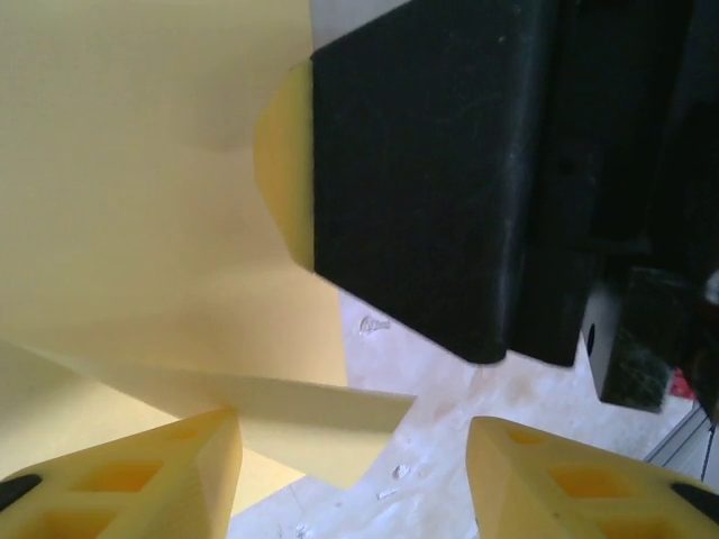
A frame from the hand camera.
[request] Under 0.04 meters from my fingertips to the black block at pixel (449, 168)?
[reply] no
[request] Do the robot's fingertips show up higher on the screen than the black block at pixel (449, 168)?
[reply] no
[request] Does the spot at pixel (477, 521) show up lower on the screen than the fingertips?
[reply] yes
